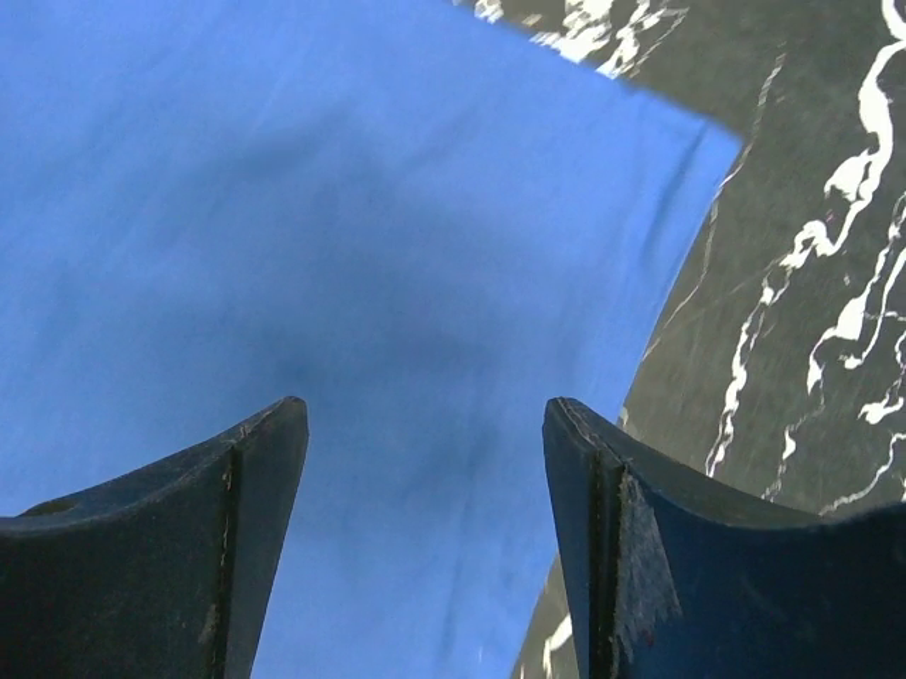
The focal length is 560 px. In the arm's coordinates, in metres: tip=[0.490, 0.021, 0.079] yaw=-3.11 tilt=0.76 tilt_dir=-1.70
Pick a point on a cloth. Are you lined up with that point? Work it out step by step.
Cloth: at (382, 212)
Spot straight below the gripper: (402, 368)
Offset right in the picture ≈ -0.007 m
Offset up in the picture ≈ 0.056 m
Picture right, in the arm's axes = (cos(yaw), sin(yaw)) = (cos(-3.11), sin(-3.11)) = (-1.000, -0.032)
Picture up, in the arm's axes = (-sin(yaw), cos(yaw)) = (0.032, -1.000)
Move = offset right × picture right + offset up × picture up = -0.007 × (-1.000, -0.032) + 0.056 × (0.032, -1.000) = (0.009, -0.056) m
Goal = tip + move = (0.490, 0.021) + (0.009, -0.056) = (0.499, -0.035) m
Length of the move = √(0.009² + (-0.056)²) = 0.057 m
Lined up (within 0.02 m)? 0.057 ≥ 0.02, so no
